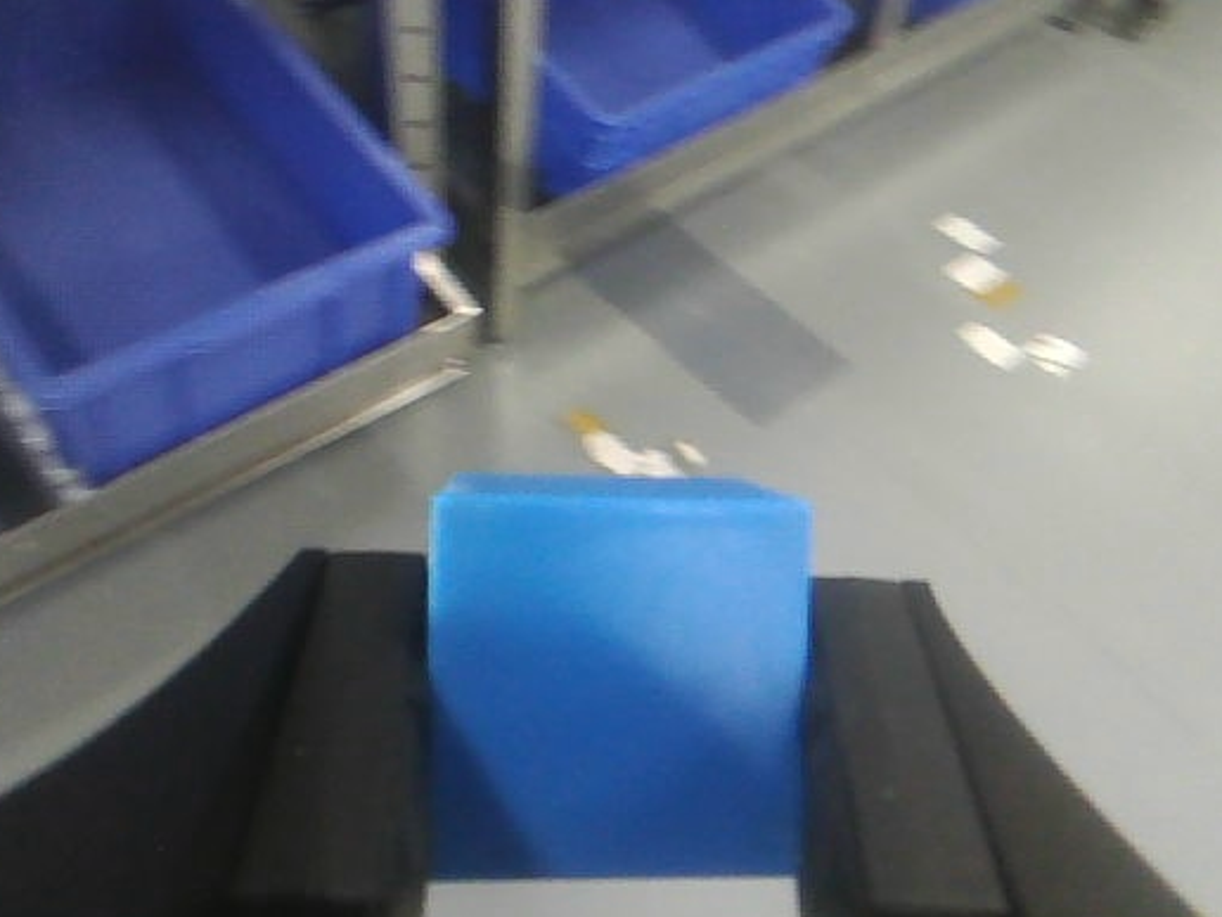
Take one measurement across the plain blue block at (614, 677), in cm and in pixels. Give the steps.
True size ≈ 3.7 cm
Edges: (432, 677), (804, 677)
Apparent size = 804 - 432 = 372 px
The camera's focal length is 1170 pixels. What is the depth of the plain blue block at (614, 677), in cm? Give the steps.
Depth = focal length * true size / apparent size = 1170 * 3.7 / 372 = 11.6 cm
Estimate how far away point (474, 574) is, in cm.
11.3
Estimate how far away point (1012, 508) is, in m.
1.339
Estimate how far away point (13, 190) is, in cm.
129.9
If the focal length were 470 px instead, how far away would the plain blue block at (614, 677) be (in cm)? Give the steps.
Depth = focal length * true size / apparent size = 470 * 3.7 / 372 = 4.7 cm
